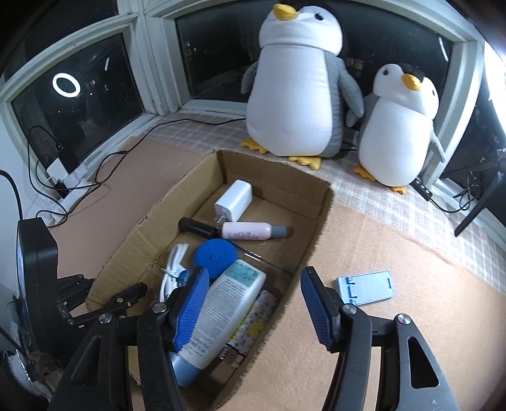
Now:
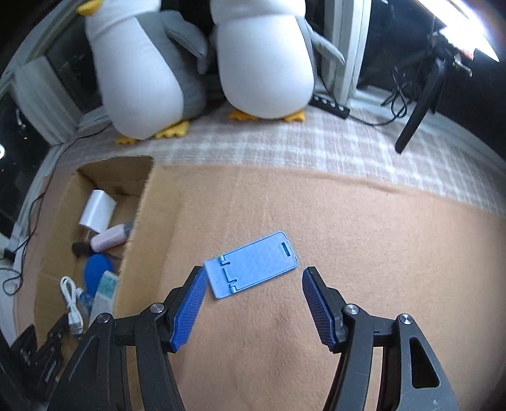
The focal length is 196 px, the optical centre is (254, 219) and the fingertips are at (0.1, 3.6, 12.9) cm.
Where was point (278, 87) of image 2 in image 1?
[403, 166]
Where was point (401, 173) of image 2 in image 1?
[455, 251]
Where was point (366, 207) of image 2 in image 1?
[433, 269]
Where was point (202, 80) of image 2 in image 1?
[343, 130]
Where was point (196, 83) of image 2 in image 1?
[341, 132]
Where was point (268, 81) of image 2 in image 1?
[400, 160]
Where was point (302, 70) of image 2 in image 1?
[419, 160]
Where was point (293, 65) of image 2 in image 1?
[417, 155]
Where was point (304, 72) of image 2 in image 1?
[419, 162]
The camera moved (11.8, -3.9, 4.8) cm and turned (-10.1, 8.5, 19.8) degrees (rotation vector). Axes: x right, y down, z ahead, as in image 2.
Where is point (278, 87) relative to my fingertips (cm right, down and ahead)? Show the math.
Same point in image 1: (403, 166)
Lens distortion: too large to triangulate
Estimated depth: about 18.3 cm
Right of the camera: about 2.8 cm
Down from the camera: about -14.9 cm
From the fingertips = (right, down, depth) - fingertips = (2.8, -14.9, 18.3) - (0.1, 3.6, 12.9) = (2.7, -18.5, 5.4) cm
Between the fingers? no
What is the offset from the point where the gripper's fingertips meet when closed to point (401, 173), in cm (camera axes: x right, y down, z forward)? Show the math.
Same point in image 1: (455, 251)
Lens distortion: too large to triangulate
Estimated depth: about 19.5 cm
Right of the camera: about 19.1 cm
Down from the camera: about -6.0 cm
From the fingertips = (right, down, depth) - fingertips = (19.1, -6.0, 19.5) - (0.1, 3.6, 12.9) = (19.0, -9.6, 6.6) cm
Between the fingers? no
